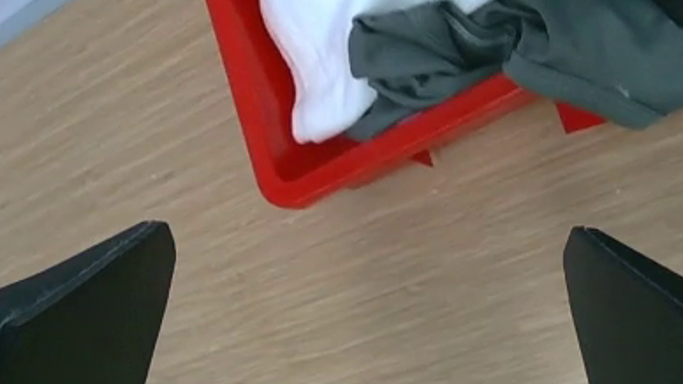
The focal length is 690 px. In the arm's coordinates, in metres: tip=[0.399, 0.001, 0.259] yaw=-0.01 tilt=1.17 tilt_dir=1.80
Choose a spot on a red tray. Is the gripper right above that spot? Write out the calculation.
Red tray: at (296, 175)
Spot straight below the gripper: (599, 281)
Gap right in the image: about -0.137 m
Gap up in the image: about 0.055 m
Image right, in the arm's axes = (cos(yaw), sin(yaw)) = (cos(-0.01), sin(-0.01)) = (1.000, -0.010)
Image up, in the arm's axes = (-sin(yaw), cos(yaw)) = (0.010, 1.000)
Move = gap right * image right + gap up * image up = -0.137 * (1.000, -0.010) + 0.055 * (0.010, 1.000) = (-0.136, 0.056) m
New position = tip + move = (0.399, 0.001) + (-0.136, 0.056) = (0.263, 0.057) m
Length of the move = sqrt((-0.136)^2 + 0.056^2) = 0.147 m
Lined up (within 0.02 m)? 0.147 >= 0.02, so no
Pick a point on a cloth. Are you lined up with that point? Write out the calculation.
Cloth: at (574, 34)
Spot straight below the gripper: (599, 281)
Gap right in the image: about 0.018 m (measured parallel to the ground, though from here the point appears left of the landing spot)
Gap up in the image: about 0.093 m
Image right, in the arm's axes = (cos(yaw), sin(yaw)) = (cos(-0.01), sin(-0.01)) = (1.000, -0.010)
Image up, in the arm's axes = (-sin(yaw), cos(yaw)) = (0.010, 1.000)
Move = gap right * image right + gap up * image up = 0.018 * (1.000, -0.010) + 0.093 * (0.010, 1.000) = (0.019, 0.093) m
New position = tip + move = (0.399, 0.001) + (0.019, 0.093) = (0.418, 0.094) m
Length of the move = sqrt(0.019^2 + 0.093^2) = 0.095 m
Lined up (within 0.02 m)? 0.095 >= 0.02, so no
